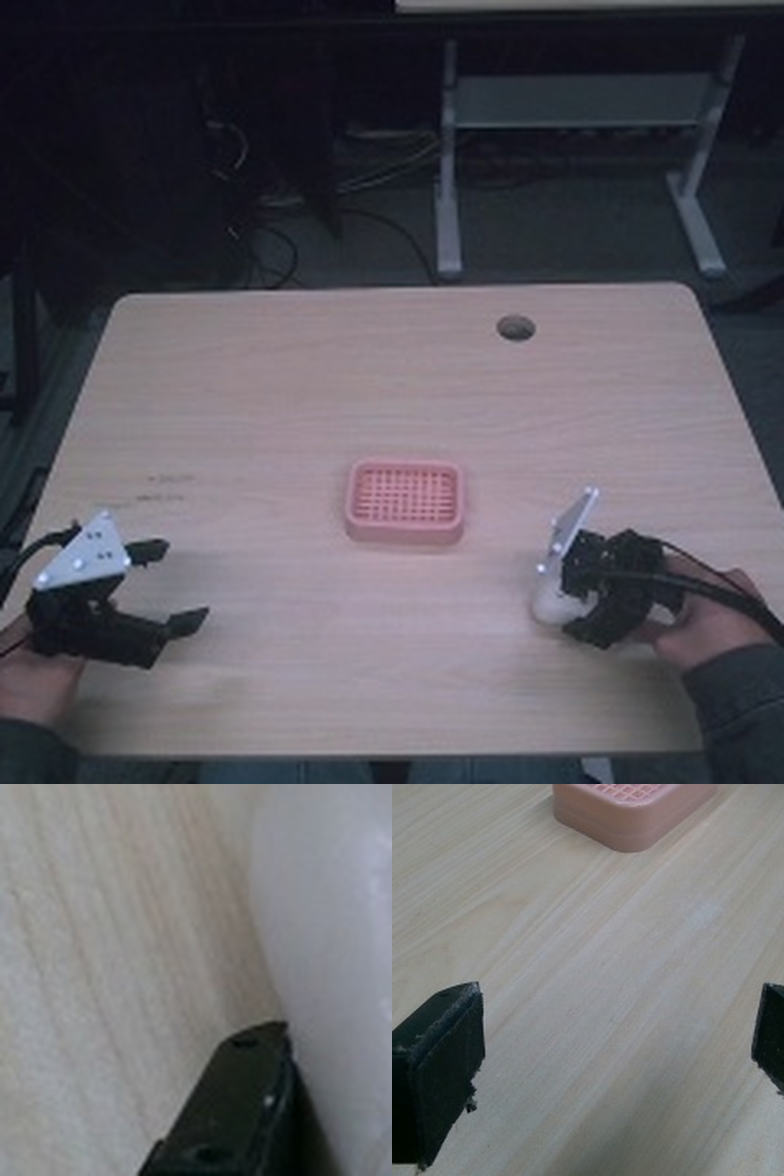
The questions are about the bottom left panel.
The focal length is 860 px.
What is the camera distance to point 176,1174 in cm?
6.8

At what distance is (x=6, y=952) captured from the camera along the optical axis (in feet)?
0.382

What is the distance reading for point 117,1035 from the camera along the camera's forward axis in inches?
4.51

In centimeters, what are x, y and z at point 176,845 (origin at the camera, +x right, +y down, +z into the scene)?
(-0.2, -1.7, 11.3)

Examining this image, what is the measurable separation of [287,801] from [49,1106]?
0.057 metres

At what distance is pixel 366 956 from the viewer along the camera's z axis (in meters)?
0.070

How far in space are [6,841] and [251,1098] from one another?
0.055 meters

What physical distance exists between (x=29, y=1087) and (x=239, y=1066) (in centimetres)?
4.1

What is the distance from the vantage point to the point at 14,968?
11.6cm

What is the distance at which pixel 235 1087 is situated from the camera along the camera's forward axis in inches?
3.17

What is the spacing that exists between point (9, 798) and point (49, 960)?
0.068 feet

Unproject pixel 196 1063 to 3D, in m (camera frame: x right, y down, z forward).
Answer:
(0.000, 0.011, 0.113)

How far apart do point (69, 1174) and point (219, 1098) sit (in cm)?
4.4

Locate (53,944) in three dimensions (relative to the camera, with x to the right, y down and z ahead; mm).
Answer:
(-17, -4, 115)

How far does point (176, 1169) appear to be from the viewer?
0.068 metres

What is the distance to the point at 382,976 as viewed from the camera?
69 mm

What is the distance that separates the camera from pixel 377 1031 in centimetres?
6.9
